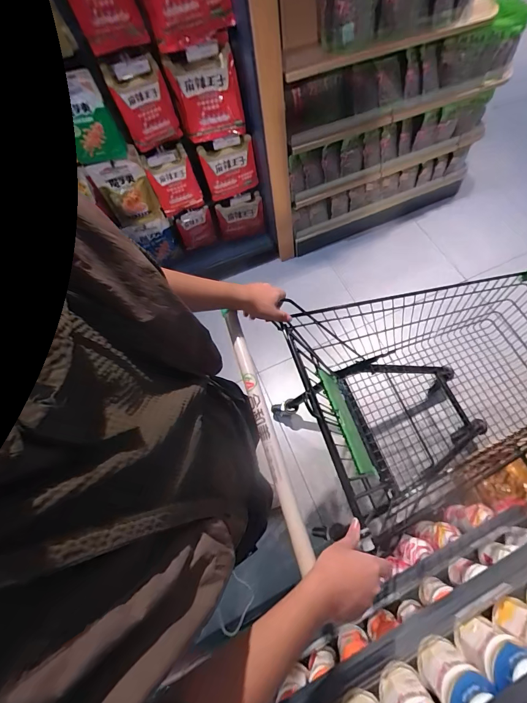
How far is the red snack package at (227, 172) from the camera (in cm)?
154.5
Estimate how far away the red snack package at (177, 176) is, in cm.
149.5
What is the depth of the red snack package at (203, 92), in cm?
133.6
